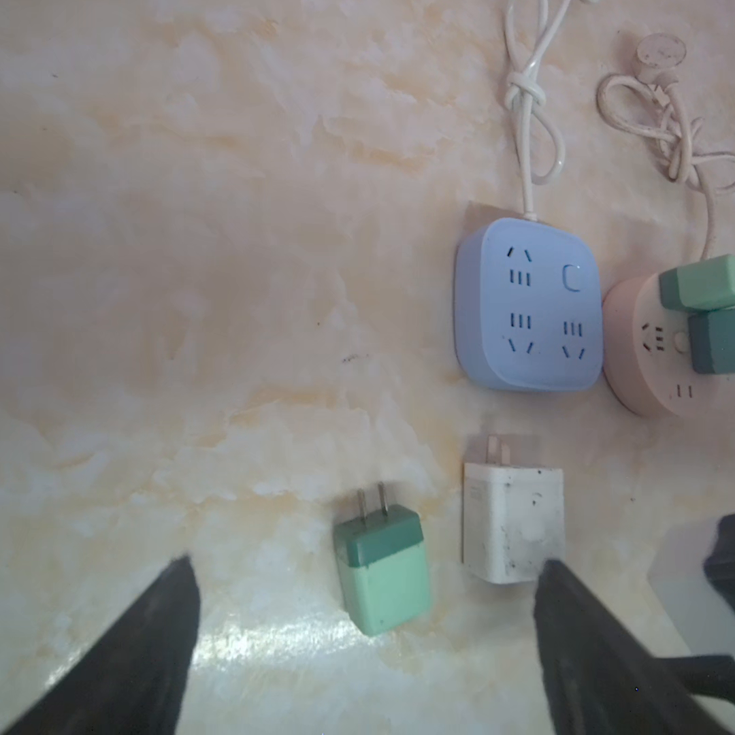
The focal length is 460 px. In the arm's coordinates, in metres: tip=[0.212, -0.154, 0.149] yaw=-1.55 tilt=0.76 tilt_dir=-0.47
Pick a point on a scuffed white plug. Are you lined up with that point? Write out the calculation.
Scuffed white plug: at (511, 526)
Going straight down, the gripper lands at: (235, 492)
Error right in the image ≈ 0.142 m
Error up in the image ≈ -0.022 m
Image right, in the arm's axes = (cos(yaw), sin(yaw)) = (cos(-1.55), sin(-1.55)) = (0.021, -1.000)
Image up, in the arm's axes = (-sin(yaw), cos(yaw)) = (1.000, 0.021)
Move = error right * image right + error up * image up = 0.142 * (0.021, -1.000) + (-0.022) * (1.000, 0.021) = (-0.019, -0.142) m
New position = tip + move = (0.212, -0.154) + (-0.019, -0.142) = (0.193, -0.296) m
Length of the move = sqrt((-0.019)^2 + (-0.142)^2) = 0.143 m
Lined up (within 0.02 m)? 0.143 >= 0.02, so no
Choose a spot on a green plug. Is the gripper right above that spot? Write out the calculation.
Green plug: at (382, 572)
Going straight down, the gripper lands at: (235, 492)
Error right in the image ≈ 0.066 m
Error up in the image ≈ -0.036 m
Image right, in the arm's axes = (cos(yaw), sin(yaw)) = (cos(-1.55), sin(-1.55)) = (0.021, -1.000)
Image up, in the arm's axes = (-sin(yaw), cos(yaw)) = (1.000, 0.021)
Move = error right * image right + error up * image up = 0.066 * (0.021, -1.000) + (-0.036) * (1.000, 0.021) = (-0.035, -0.067) m
New position = tip + move = (0.212, -0.154) + (-0.035, -0.067) = (0.177, -0.221) m
Length of the move = sqrt((-0.035)^2 + (-0.067)^2) = 0.076 m
Lined up (within 0.02 m)? 0.076 >= 0.02, so no
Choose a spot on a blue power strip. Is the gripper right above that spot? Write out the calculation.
Blue power strip: at (528, 303)
Going straight down, the gripper lands at: (235, 492)
Error right in the image ≈ 0.162 m
Error up in the image ≈ 0.096 m
Image right, in the arm's axes = (cos(yaw), sin(yaw)) = (cos(-1.55), sin(-1.55)) = (0.021, -1.000)
Image up, in the arm's axes = (-sin(yaw), cos(yaw)) = (1.000, 0.021)
Move = error right * image right + error up * image up = 0.162 * (0.021, -1.000) + 0.096 * (1.000, 0.021) = (0.099, -0.160) m
New position = tip + move = (0.212, -0.154) + (0.099, -0.160) = (0.311, -0.314) m
Length of the move = sqrt(0.099^2 + (-0.160)^2) = 0.188 m
Lined up (within 0.02 m)? 0.188 >= 0.02, so no
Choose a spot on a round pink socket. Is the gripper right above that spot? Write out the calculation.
Round pink socket: at (652, 356)
Going straight down, the gripper lands at: (235, 492)
Error right in the image ≈ 0.274 m
Error up in the image ≈ 0.071 m
Image right, in the arm's axes = (cos(yaw), sin(yaw)) = (cos(-1.55), sin(-1.55)) = (0.021, -1.000)
Image up, in the arm's axes = (-sin(yaw), cos(yaw)) = (1.000, 0.021)
Move = error right * image right + error up * image up = 0.274 * (0.021, -1.000) + 0.071 * (1.000, 0.021) = (0.077, -0.273) m
New position = tip + move = (0.212, -0.154) + (0.077, -0.273) = (0.289, -0.427) m
Length of the move = sqrt(0.077^2 + (-0.273)^2) = 0.284 m
Lined up (within 0.02 m)? 0.284 >= 0.02, so no
